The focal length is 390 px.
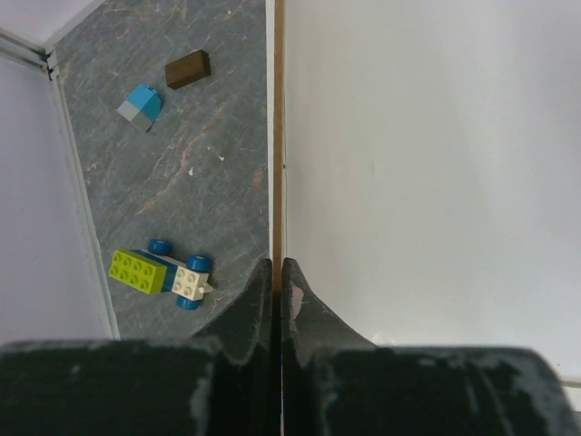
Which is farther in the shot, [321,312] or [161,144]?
[161,144]

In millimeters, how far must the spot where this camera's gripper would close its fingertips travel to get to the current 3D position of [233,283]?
320

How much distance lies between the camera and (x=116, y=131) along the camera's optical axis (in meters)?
0.553

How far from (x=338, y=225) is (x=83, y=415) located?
0.371 meters

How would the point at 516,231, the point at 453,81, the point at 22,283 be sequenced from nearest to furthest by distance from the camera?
the point at 516,231 < the point at 453,81 < the point at 22,283

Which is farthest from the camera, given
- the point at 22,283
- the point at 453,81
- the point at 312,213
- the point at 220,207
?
the point at 22,283

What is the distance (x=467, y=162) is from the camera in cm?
34.7

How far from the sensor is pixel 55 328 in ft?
1.755

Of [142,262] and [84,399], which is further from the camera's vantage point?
[142,262]

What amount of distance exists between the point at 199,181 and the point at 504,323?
0.359 m

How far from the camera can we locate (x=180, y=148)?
504mm

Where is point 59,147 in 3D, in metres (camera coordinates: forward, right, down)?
(0.646, -0.387, -0.118)

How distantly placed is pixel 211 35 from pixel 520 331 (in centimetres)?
47.0

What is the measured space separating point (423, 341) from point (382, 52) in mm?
278

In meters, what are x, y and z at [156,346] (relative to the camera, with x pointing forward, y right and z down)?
(0.034, -0.012, 0.011)

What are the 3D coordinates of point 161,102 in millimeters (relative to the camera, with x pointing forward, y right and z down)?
(522, -174, -155)

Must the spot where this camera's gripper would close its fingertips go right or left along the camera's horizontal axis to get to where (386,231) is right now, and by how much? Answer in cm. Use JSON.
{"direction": "right", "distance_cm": 9.5}

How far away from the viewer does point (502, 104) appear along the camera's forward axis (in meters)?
0.340

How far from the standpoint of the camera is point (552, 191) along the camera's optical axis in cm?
32.0

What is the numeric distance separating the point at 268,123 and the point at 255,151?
0.034 metres

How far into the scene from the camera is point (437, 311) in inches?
13.68

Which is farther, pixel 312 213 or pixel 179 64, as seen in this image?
pixel 179 64

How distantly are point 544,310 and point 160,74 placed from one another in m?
0.512

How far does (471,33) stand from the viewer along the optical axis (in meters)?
0.356

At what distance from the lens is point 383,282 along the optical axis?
1.212 feet

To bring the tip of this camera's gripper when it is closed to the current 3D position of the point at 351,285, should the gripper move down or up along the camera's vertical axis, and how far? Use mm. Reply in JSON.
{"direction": "down", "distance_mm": 47}

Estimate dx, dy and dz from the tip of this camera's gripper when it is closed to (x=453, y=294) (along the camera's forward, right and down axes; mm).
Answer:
(194, 147, 48)
